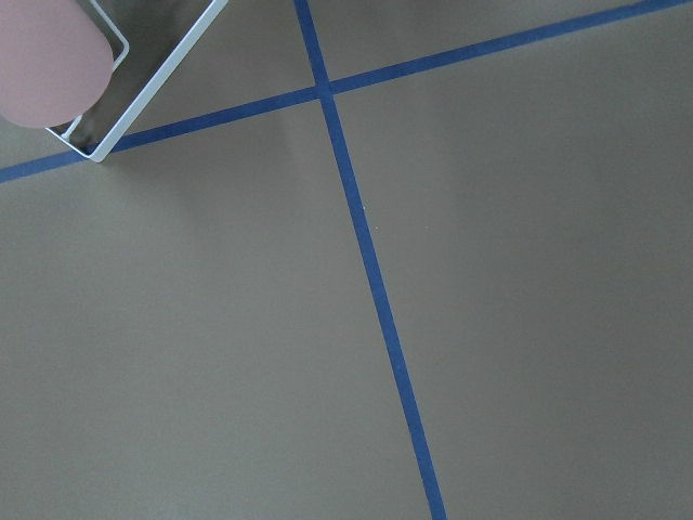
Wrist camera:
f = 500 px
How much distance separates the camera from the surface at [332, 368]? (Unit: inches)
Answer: Close to 14.0 in.
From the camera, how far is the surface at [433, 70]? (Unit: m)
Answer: About 0.364 m.
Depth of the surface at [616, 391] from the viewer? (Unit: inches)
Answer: Depth: 14.1 in.
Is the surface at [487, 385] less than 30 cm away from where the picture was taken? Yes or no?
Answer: no
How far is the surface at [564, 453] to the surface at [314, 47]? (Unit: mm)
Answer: Looks like 340 mm.
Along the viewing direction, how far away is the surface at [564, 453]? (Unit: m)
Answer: It's 0.355 m away.
